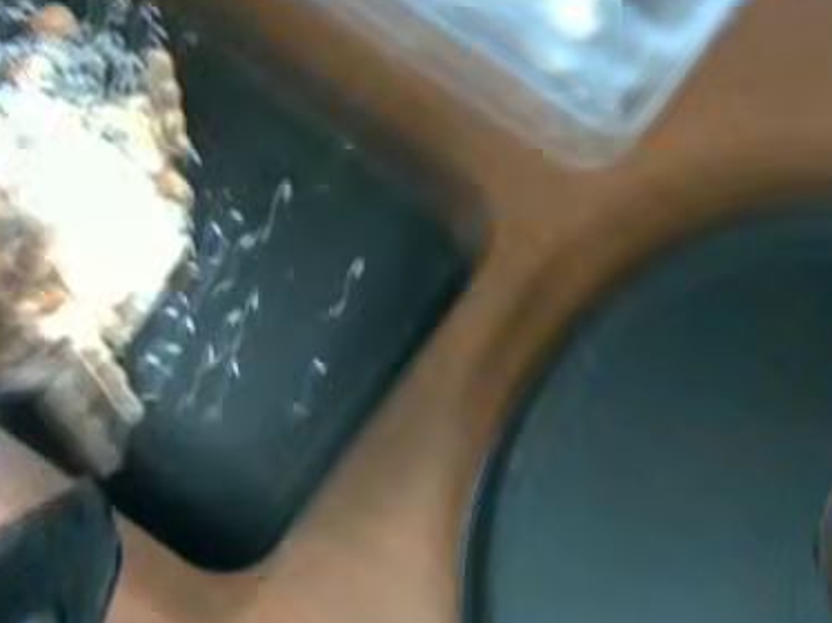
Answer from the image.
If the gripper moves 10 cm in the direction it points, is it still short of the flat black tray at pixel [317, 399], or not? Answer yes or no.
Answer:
Yes
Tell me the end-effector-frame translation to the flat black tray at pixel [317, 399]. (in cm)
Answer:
Left by 7.0 cm; down by 12.5 cm; forward by 19.5 cm
